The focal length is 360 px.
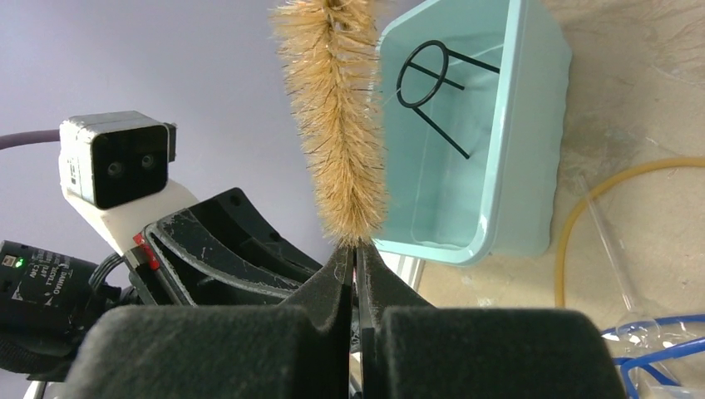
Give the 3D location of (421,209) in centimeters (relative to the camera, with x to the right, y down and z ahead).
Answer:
(8.8, 0.6, 51.0)

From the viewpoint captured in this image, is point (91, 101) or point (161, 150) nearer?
point (161, 150)

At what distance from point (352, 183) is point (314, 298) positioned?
0.145 feet

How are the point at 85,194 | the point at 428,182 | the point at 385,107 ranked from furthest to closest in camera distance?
the point at 428,182 > the point at 385,107 > the point at 85,194

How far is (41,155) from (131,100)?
0.138 metres

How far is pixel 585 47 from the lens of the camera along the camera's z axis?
39.7 centimetres

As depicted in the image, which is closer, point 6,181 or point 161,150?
point 161,150

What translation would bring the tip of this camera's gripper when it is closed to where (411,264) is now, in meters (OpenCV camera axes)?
(0.078, 0.071, 0.378)

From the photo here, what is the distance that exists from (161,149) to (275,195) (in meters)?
0.478

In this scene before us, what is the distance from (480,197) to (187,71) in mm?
462

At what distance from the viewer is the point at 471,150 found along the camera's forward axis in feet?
1.626

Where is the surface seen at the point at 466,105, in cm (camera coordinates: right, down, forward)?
(15.5, -14.5, 51.9)

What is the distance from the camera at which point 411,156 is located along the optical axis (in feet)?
1.648

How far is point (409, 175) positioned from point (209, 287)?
362 mm

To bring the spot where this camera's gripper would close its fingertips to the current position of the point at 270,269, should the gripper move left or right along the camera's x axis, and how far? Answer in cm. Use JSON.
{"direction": "left", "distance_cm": 4.5}

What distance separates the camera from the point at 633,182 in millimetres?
333

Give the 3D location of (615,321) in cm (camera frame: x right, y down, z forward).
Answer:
(23.1, 10.5, 32.2)

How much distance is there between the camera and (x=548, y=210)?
37.7cm

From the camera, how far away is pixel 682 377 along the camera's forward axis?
0.280 metres

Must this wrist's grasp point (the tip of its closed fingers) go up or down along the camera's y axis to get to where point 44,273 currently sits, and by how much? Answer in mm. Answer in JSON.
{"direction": "down", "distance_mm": 23}

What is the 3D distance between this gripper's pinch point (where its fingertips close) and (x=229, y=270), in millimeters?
67

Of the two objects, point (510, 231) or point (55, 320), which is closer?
point (55, 320)

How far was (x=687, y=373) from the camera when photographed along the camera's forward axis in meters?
0.278

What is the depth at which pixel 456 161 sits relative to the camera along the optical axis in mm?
514

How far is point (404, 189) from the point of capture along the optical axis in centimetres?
49.7

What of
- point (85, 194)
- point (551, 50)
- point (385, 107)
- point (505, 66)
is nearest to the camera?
point (85, 194)

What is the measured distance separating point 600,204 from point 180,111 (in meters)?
0.569
